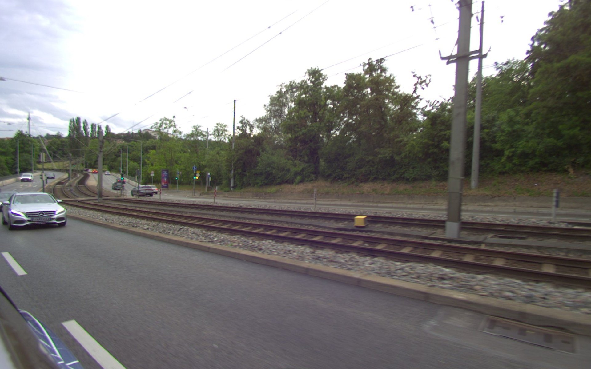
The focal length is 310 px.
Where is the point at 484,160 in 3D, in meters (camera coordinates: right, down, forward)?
(13.01, -1.48, 20.57)

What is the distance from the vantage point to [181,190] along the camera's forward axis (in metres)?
66.9

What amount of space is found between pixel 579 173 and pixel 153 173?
219ft

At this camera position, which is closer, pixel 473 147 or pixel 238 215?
pixel 238 215

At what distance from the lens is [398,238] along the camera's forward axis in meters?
8.63

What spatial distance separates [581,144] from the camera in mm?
16608

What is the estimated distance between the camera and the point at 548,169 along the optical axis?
17716 mm

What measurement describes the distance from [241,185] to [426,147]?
2338 centimetres

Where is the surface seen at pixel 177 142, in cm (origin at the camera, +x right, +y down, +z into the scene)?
(-2597, -920, 7039)

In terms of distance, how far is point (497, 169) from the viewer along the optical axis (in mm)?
19259

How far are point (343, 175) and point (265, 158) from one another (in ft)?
32.1

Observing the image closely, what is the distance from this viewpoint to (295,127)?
30.3 metres

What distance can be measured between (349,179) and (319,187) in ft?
9.57

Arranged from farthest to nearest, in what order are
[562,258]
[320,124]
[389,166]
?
[320,124] → [389,166] → [562,258]

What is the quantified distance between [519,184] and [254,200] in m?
23.9

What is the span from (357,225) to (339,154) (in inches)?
723

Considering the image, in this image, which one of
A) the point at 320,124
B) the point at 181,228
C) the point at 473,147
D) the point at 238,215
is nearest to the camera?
the point at 181,228

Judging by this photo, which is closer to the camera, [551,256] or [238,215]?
[551,256]

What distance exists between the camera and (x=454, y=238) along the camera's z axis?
25.9ft

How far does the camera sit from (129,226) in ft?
38.5

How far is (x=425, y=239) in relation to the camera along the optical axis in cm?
818

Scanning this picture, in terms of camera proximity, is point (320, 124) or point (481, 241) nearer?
point (481, 241)

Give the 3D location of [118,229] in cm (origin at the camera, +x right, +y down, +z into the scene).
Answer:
(-643, 166, 1142)
